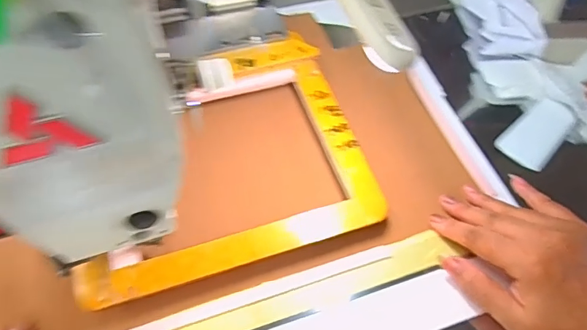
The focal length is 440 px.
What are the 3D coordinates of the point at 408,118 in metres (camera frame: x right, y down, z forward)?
(0.113, -0.046, 0.434)

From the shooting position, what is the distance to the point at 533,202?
0.36 m

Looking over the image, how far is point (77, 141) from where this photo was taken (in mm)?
169

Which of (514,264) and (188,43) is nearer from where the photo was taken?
(514,264)

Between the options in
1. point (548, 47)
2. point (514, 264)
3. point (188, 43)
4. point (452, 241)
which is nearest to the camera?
point (514, 264)

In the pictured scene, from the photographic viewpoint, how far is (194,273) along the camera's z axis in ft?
1.06

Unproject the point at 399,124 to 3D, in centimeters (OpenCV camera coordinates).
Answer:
(10.3, -4.0, 43.1)

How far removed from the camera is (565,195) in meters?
0.44

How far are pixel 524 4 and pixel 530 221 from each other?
275mm

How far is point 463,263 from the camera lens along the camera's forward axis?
328mm

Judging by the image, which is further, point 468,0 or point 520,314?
point 468,0

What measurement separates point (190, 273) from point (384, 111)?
241mm

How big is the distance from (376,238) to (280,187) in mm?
95

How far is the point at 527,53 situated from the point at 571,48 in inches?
1.83

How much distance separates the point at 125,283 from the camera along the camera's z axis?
0.31 m

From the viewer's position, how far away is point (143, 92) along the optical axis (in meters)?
0.16

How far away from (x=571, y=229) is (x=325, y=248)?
18.1 cm

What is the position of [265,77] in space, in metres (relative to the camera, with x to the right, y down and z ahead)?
(-0.027, -0.083, 0.422)

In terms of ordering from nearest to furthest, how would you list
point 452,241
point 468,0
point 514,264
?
point 514,264 < point 452,241 < point 468,0

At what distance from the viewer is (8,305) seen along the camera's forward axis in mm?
314

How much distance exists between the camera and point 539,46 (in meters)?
0.47

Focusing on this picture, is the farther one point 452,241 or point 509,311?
point 452,241

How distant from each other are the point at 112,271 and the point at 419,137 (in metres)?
0.29
